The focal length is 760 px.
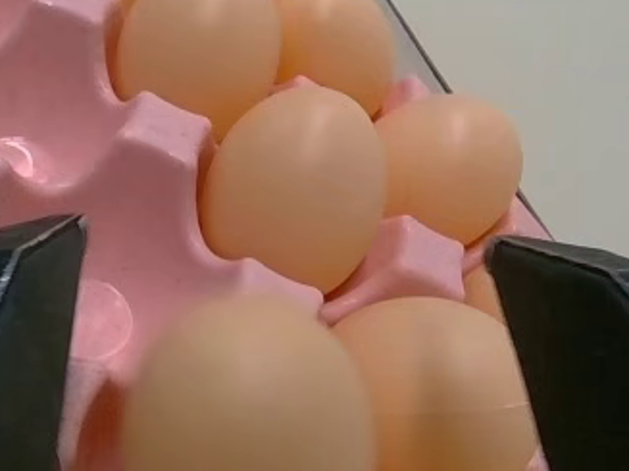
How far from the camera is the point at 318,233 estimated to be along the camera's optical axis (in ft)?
0.499

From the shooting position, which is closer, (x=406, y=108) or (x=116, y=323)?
(x=116, y=323)

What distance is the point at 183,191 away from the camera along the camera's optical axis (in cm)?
15.1

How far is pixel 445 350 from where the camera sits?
0.135m

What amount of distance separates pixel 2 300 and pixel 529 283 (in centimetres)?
6.1

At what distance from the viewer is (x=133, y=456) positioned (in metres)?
0.105

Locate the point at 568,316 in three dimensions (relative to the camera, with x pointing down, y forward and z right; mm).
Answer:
(9, 85, 27)

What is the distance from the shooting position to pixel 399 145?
0.612 feet

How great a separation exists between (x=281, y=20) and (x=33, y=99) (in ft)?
0.205

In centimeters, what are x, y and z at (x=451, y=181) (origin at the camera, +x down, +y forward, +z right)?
(-1.3, 18.1, 3.2)

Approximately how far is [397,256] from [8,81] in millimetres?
97

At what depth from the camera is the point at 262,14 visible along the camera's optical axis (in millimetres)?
172

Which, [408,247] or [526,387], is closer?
[526,387]

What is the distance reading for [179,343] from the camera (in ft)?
0.351

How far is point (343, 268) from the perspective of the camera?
0.516ft

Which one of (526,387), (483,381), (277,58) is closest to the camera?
(526,387)

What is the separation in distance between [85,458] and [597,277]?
74mm
